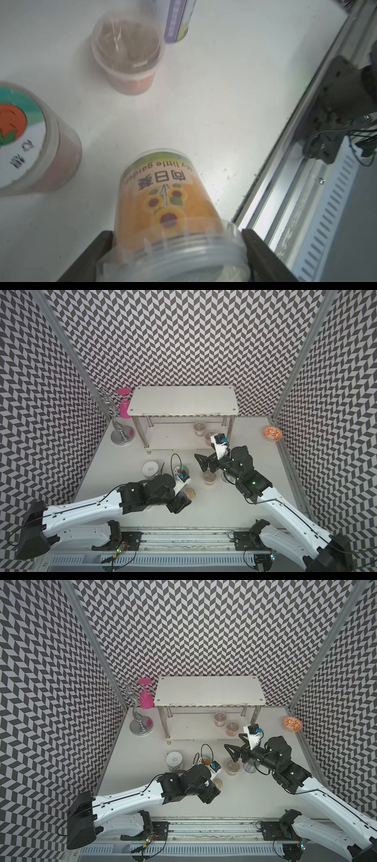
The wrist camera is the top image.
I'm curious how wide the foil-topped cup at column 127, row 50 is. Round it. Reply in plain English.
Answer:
The estimated width of the foil-topped cup at column 127, row 50 is 0.08 m.
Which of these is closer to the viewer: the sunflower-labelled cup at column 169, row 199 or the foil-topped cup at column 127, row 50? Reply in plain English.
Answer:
The nearer to the camera, of the sunflower-labelled cup at column 169, row 199 and the foil-topped cup at column 127, row 50, is the sunflower-labelled cup.
